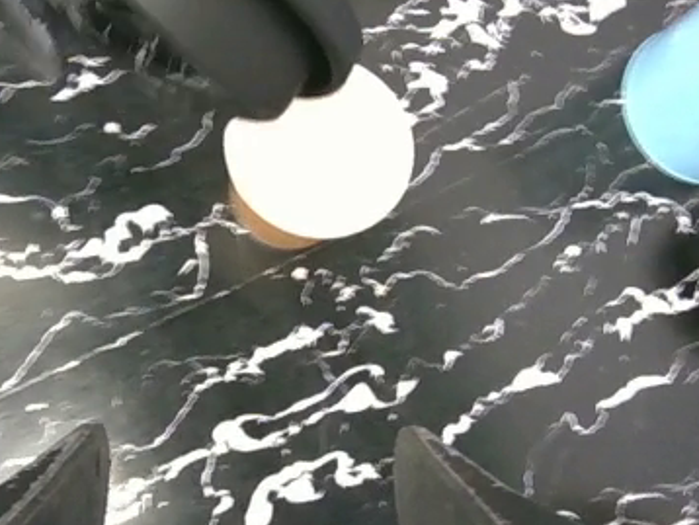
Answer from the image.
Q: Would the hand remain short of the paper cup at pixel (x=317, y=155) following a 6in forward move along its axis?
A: yes
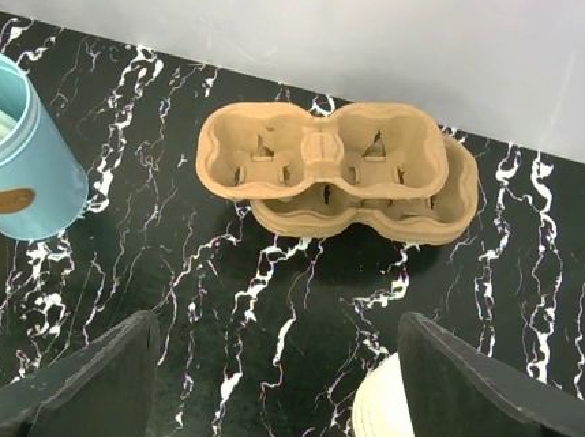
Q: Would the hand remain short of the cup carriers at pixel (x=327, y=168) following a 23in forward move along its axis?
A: no
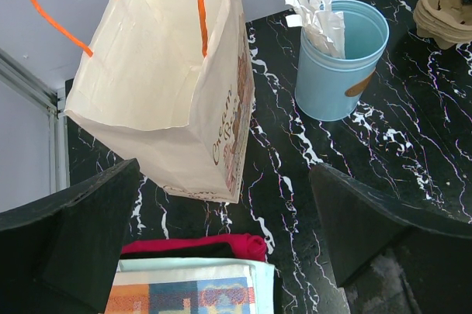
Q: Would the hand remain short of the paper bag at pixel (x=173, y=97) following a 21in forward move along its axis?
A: no
